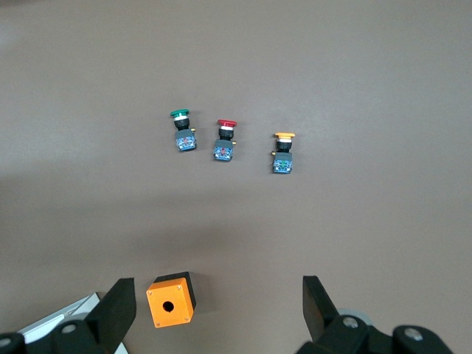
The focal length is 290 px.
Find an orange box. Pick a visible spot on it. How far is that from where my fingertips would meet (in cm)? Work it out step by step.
Where the fingertips would meet: pixel (218, 282), depth: about 16.4 cm
Orange box: pixel (170, 299), depth: about 54.7 cm
Forward = object depth - fingertip depth = 54.7 - 16.4 = 38.3 cm
Right of the fingertips: about -11.8 cm
Down from the fingertips: about 17.4 cm
Total distance = sqrt(forward^2 + right^2 + down^2) = sqrt(38.3^2 + (-11.8)^2 + 17.4^2) = 43.7 cm
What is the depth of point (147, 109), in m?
0.576
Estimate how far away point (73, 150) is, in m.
0.593
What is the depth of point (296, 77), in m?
0.556
